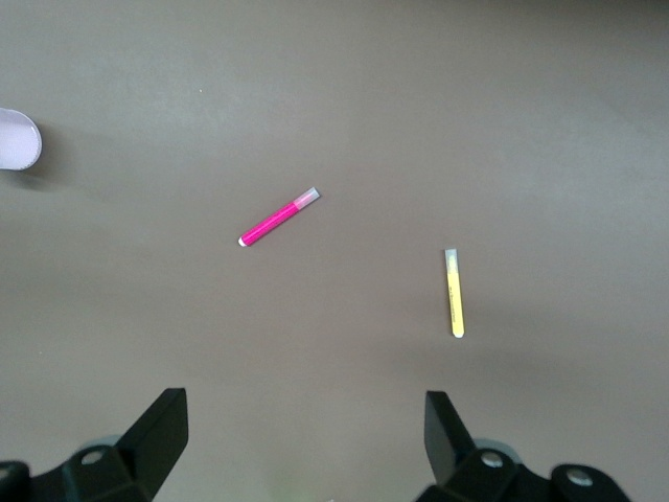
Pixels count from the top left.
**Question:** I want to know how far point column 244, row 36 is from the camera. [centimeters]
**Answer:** approx. 54.5 centimeters

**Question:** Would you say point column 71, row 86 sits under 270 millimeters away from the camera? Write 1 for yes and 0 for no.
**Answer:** 0

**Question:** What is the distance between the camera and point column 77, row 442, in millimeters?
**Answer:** approx. 657 millimeters

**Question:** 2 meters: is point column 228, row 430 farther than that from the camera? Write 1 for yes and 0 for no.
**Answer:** 0

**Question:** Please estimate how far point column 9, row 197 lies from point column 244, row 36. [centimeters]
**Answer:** approx. 41.6 centimeters

